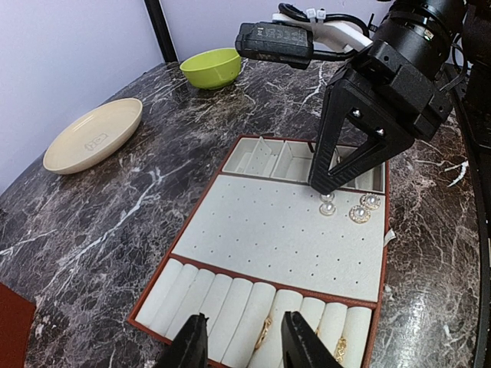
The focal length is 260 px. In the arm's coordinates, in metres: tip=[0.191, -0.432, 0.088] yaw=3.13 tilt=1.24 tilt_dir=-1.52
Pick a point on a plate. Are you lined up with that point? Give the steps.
Plate: at (96, 134)
Spot straight below the gripper: (261, 348)
Offset right in the image ≈ -0.275 m
Offset up in the image ≈ 0.338 m
Image right, in the arm's axes = (cos(yaw), sin(yaw)) = (cos(3.13), sin(3.13)) = (-1.000, 0.012)
Image up, in the arm's axes = (-sin(yaw), cos(yaw)) = (-0.012, -1.000)
Move = offset right * image right + offset up * image up = -0.275 * (-1.000, 0.012) + 0.338 * (-0.012, -1.000) = (0.271, -0.341) m
Goal = tip + move = (0.191, -0.432) + (0.271, -0.341) = (0.462, -0.773) m
Length of the move = sqrt(0.271^2 + (-0.341)^2) = 0.436 m
Lined up (within 0.02 m)? 0.436 >= 0.02, so no
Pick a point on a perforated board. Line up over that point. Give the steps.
Perforated board: at (256, 228)
Spot straight below the gripper: (261, 348)
Offset right in the image ≈ 0.001 m
Offset up in the image ≈ 0.088 m
Image right, in the arm's axes = (cos(yaw), sin(yaw)) = (cos(3.13), sin(3.13)) = (-1.000, 0.012)
Image up, in the arm's axes = (-sin(yaw), cos(yaw)) = (-0.012, -1.000)
Move = offset right * image right + offset up * image up = 0.001 * (-1.000, 0.012) + 0.088 * (-0.012, -1.000) = (-0.002, -0.088) m
Goal = tip + move = (0.191, -0.432) + (-0.002, -0.088) = (0.189, -0.520) m
Length of the move = sqrt((-0.002)^2 + (-0.088)^2) = 0.088 m
Lined up to begin with (within 0.02 m)? 0.088 >= 0.02, so no
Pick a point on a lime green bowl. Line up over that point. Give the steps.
Lime green bowl: at (212, 69)
Spot straight below the gripper: (261, 348)
Offset right in the image ≈ -0.048 m
Offset up in the image ≈ 0.382 m
Image right, in the arm's axes = (cos(yaw), sin(yaw)) = (cos(3.13), sin(3.13)) = (-1.000, 0.012)
Image up, in the arm's axes = (-sin(yaw), cos(yaw)) = (-0.012, -1.000)
Move = offset right * image right + offset up * image up = -0.048 * (-1.000, 0.012) + 0.382 * (-0.012, -1.000) = (0.043, -0.383) m
Goal = tip + move = (0.191, -0.432) + (0.043, -0.383) = (0.234, -0.815) m
Length of the move = sqrt(0.043^2 + (-0.383)^2) = 0.385 m
Lined up to begin with (within 0.02 m)? 0.385 >= 0.02, so no
